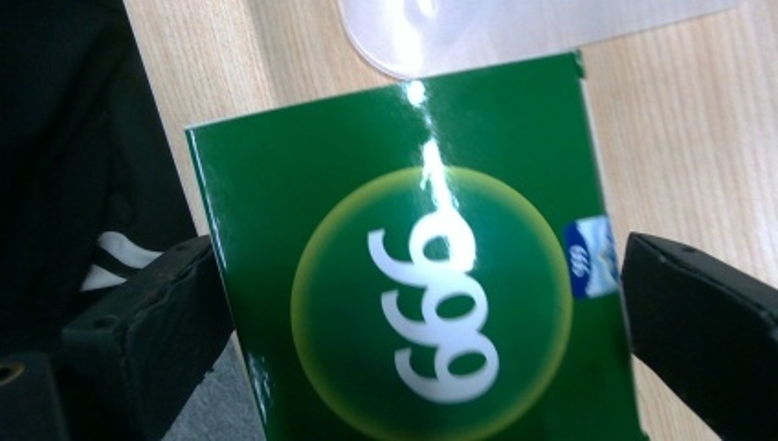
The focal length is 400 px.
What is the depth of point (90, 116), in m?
0.203
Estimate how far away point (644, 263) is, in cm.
7.8
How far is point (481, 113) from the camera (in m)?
0.074
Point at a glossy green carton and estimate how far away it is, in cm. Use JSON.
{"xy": [404, 197], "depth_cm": 7.4}
